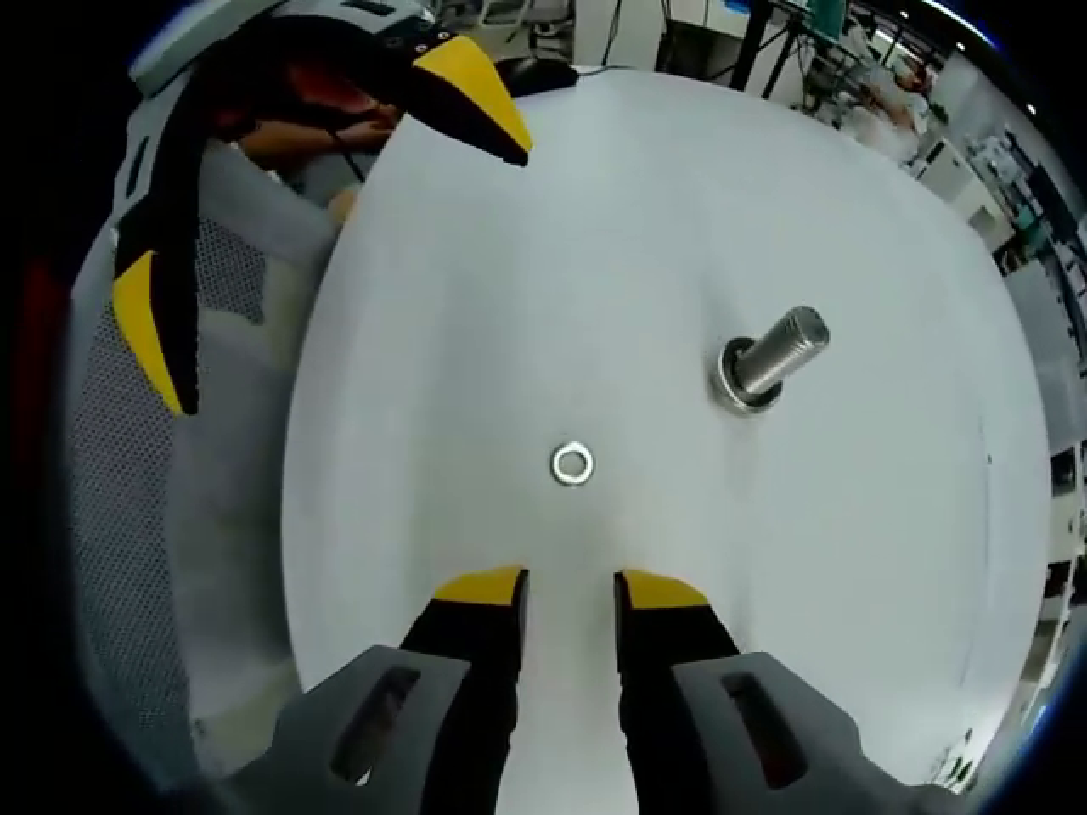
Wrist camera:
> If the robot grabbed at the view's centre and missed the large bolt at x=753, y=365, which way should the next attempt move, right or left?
right
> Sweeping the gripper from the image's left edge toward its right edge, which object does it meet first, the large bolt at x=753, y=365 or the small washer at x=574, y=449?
the small washer
